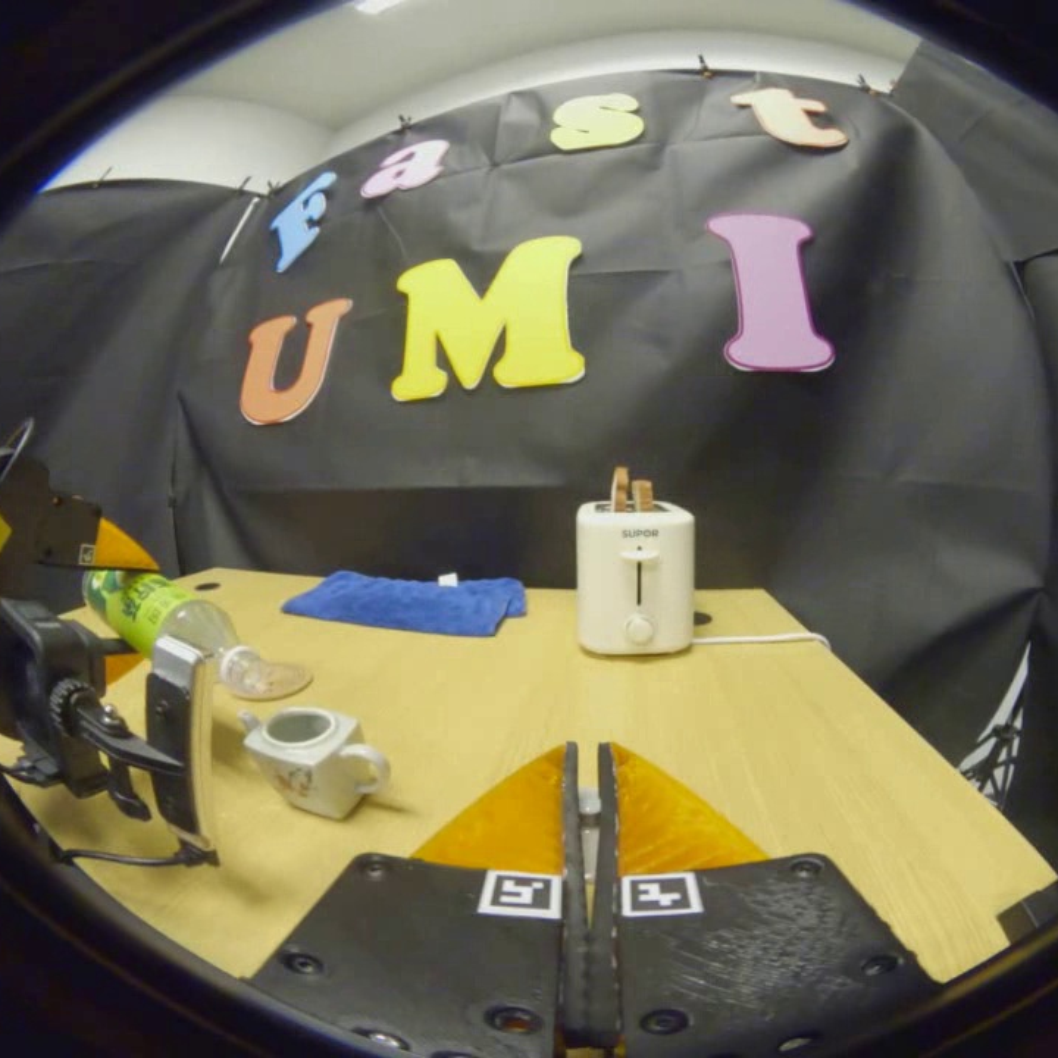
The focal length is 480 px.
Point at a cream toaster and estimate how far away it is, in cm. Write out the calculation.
Pixel: (635, 576)
Edges: (575, 561), (695, 561)
Span in the image = 695 - 575 = 120 px
True span ~ 12.7 cm
Depth = focal length * true span / span in the image = 480 * 12.7 / 120 = 50.8 cm
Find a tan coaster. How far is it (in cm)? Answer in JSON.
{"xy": [276, 679], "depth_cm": 40.5}
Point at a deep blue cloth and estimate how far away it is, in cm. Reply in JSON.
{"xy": [410, 601], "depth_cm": 66.8}
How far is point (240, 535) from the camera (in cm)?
99.7
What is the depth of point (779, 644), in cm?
53.0
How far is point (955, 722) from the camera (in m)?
0.631
